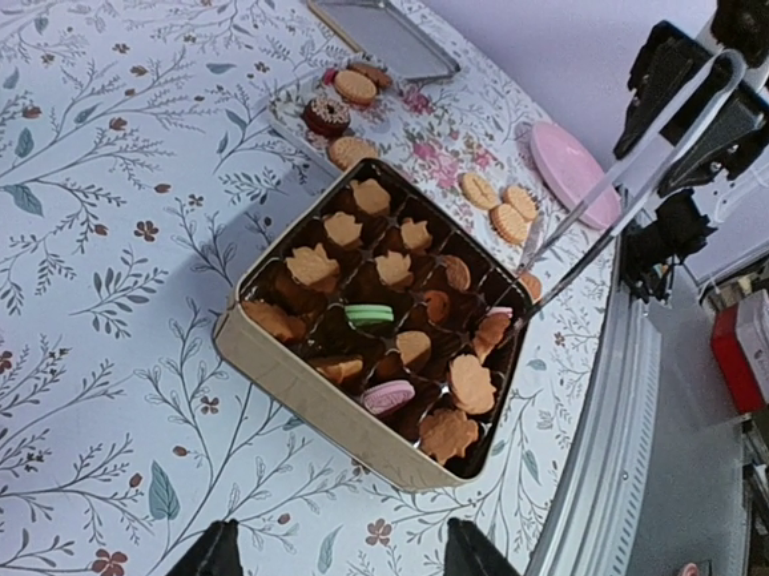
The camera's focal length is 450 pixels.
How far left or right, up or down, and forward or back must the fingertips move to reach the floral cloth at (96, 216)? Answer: Reaching the floral cloth means the fingers travel 0.165 metres left, 0.030 metres up and 0.206 metres forward.
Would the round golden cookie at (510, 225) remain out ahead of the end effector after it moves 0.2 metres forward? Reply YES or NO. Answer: YES
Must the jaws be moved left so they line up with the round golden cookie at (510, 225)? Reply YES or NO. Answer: NO
